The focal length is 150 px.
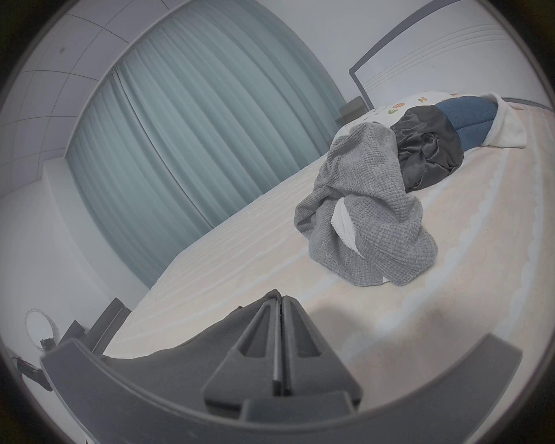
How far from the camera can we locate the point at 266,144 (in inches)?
47.50

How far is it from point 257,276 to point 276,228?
0.518ft

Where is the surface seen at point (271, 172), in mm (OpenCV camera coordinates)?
(-49, -434, 1286)

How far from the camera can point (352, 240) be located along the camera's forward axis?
141 millimetres

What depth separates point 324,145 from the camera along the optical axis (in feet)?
4.189

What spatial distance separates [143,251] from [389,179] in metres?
2.373

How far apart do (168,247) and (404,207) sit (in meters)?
2.068

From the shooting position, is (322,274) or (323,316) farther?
(322,274)

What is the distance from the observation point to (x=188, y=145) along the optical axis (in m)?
1.140

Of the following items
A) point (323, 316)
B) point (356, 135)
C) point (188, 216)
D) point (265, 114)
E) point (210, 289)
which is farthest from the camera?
point (188, 216)

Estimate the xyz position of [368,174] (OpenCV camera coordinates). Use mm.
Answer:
(88, -46, 128)

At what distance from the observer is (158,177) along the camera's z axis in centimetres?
124.4

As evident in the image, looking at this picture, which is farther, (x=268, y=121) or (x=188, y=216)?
(x=188, y=216)

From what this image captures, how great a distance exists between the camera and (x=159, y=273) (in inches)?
69.94

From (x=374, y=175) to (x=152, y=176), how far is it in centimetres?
181.9

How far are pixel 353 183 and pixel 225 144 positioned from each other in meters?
1.316

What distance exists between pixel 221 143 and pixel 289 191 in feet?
3.012

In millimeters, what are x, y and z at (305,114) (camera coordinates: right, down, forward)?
(252, -971, 1161)

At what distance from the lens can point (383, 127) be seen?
0.158 meters

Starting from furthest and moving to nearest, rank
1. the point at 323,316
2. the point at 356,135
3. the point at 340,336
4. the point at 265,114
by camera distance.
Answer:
the point at 265,114
the point at 356,135
the point at 323,316
the point at 340,336

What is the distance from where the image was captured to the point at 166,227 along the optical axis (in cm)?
145.1

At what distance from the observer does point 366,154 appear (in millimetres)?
138

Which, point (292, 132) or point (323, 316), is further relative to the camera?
point (292, 132)
